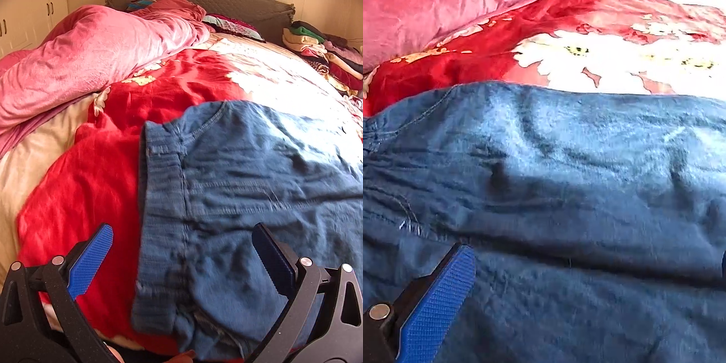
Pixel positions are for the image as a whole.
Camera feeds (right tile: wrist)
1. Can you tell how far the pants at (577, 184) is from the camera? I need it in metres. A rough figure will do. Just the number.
0.21
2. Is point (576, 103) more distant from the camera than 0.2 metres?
Yes.
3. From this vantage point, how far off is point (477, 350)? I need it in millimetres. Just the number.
155
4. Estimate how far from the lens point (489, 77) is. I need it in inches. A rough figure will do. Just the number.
13
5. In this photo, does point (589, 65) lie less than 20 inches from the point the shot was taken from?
Yes.
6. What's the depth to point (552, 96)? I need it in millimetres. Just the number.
286
